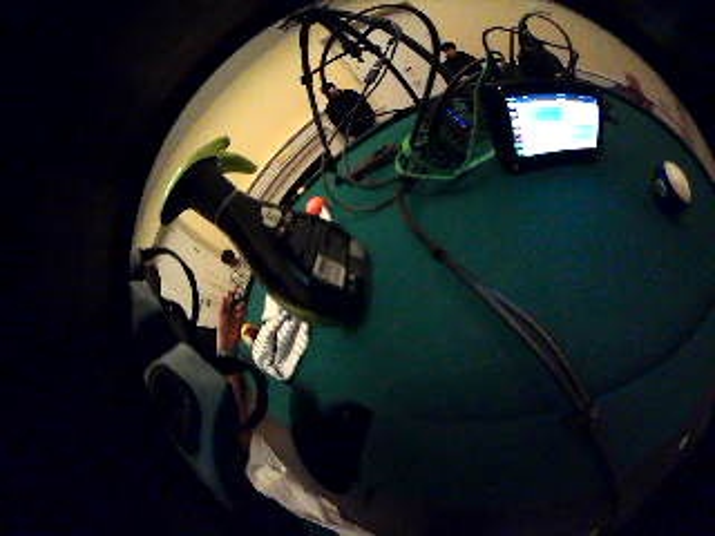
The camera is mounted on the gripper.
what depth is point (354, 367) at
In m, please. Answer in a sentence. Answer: From where the picture was taken, point (354, 367) is about 0.160 m away.
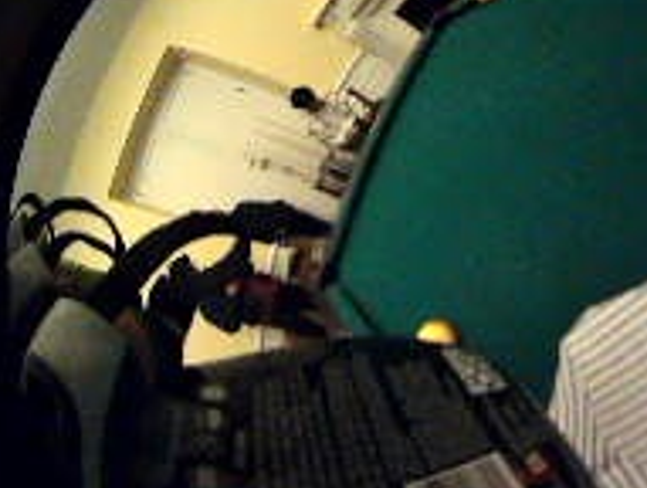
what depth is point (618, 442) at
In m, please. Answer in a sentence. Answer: From where the picture was taken, point (618, 442) is about 0.067 m away.
